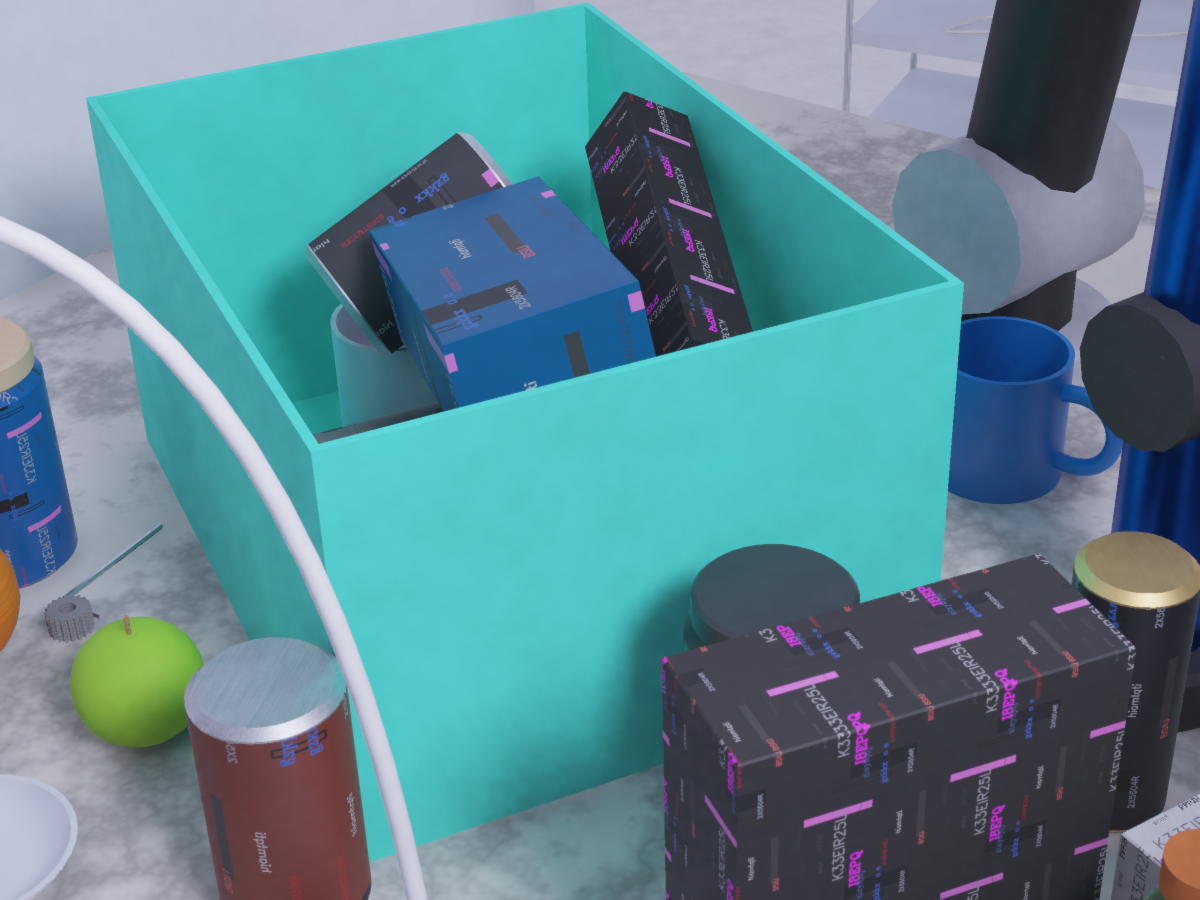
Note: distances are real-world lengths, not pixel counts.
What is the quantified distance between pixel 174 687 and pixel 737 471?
287 millimetres

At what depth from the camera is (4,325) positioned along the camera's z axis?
3.450 feet

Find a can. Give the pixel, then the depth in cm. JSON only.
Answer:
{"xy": [278, 773], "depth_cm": 80.1}

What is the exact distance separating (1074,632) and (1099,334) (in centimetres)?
22.4

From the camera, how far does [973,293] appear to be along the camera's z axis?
1.18 metres

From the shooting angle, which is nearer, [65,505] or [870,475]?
[870,475]

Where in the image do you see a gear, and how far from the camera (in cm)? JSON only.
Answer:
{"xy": [69, 618], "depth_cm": 103.5}

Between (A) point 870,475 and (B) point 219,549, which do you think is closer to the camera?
(A) point 870,475

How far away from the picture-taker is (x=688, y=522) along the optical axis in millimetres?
880

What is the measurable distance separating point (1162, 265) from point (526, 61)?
461mm

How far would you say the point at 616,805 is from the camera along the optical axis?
0.93 m

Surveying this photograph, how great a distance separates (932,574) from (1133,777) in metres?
0.14

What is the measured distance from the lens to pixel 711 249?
100.7cm

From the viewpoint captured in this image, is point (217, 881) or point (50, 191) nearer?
point (217, 881)

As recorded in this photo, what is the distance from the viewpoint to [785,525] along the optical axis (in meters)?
0.91

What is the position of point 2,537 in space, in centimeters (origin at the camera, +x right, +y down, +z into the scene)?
(-31.5, 4.6, 105.5)

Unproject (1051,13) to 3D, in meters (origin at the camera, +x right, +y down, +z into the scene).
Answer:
(0.244, -0.236, 1.081)

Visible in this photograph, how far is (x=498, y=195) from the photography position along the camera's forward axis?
1035mm

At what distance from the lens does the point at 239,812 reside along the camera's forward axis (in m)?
0.81
